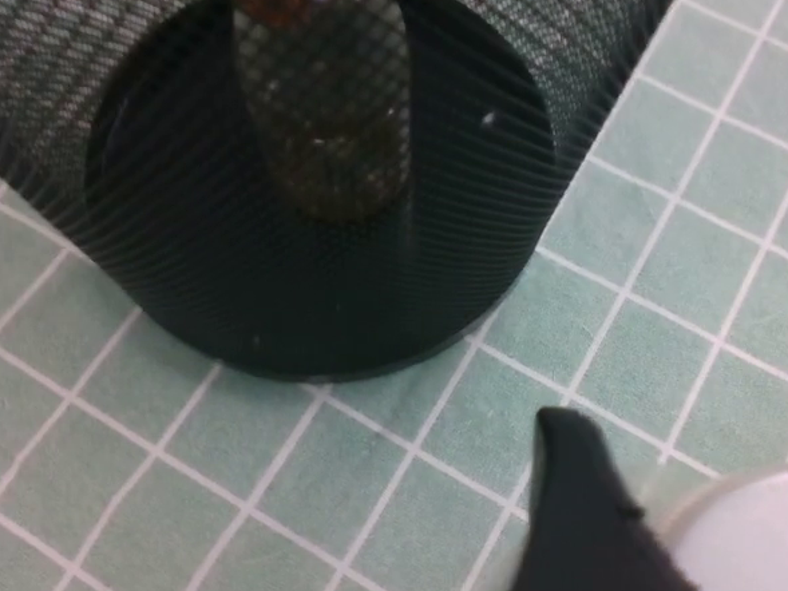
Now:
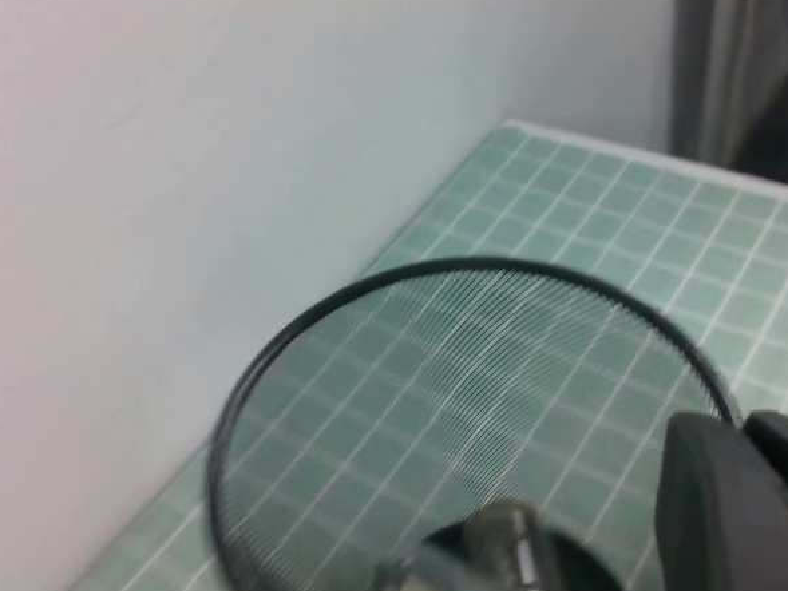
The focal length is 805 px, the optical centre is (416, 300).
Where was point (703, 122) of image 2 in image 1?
out of view
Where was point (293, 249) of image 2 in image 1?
out of view
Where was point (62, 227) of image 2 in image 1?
out of view
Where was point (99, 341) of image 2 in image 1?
out of view
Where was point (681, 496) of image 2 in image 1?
on the gripper
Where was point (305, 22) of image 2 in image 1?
out of view
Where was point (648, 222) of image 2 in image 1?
out of view
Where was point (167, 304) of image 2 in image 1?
out of view
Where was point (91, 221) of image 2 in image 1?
out of view
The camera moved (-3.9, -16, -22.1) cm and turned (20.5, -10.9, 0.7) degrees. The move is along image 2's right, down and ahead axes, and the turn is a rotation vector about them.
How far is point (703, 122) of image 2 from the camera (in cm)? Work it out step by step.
In image 1: out of view, so can't triangulate
Depth by eye ≈ 116.1 cm
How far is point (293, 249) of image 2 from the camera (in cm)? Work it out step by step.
In image 1: out of view, so can't triangulate
Depth by eye ≈ 56.6 cm
